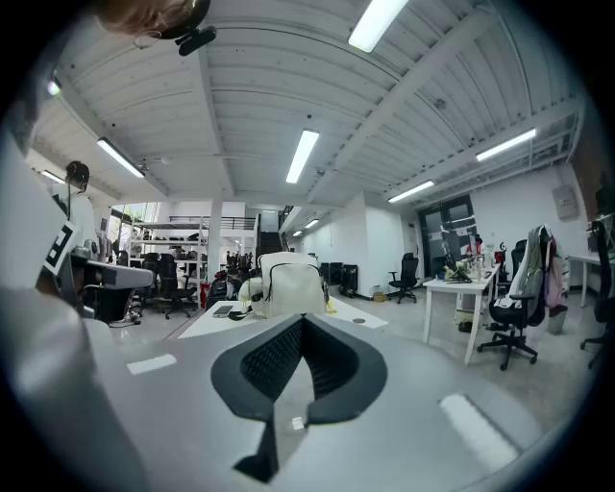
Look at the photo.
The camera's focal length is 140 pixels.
Depth difference? the point at x=409, y=257 vs. the point at x=413, y=127.

1.63 m.

Tell me: the point at x=321, y=328 or the point at x=258, y=310, which is nearer the camera?

The point at x=321, y=328.

How far away does the point at x=269, y=172 sit from the point where this was shot?

2.82 m.

